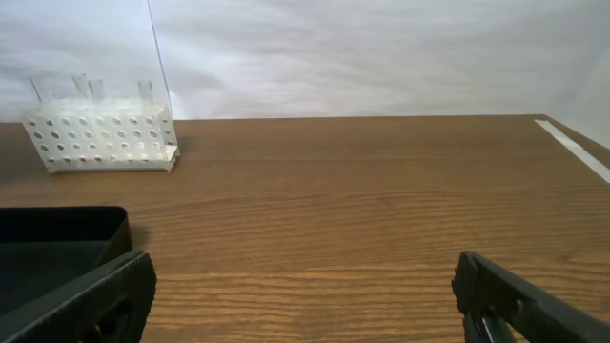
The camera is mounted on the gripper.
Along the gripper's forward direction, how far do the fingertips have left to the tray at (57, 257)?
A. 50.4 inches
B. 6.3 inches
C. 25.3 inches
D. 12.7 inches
B
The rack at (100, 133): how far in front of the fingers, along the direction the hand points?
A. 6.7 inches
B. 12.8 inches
B
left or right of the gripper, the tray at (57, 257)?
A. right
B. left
B
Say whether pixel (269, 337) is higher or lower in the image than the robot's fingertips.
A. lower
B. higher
A
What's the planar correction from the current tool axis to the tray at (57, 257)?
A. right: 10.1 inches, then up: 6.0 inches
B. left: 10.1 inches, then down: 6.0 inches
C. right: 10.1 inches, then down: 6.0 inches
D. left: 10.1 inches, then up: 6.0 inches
B
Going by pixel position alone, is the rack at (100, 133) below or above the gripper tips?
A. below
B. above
B
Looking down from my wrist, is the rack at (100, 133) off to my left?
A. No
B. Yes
B
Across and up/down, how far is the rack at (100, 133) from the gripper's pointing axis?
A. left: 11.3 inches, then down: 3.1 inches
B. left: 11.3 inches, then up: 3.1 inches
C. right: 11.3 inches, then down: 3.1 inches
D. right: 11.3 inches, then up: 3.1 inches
A
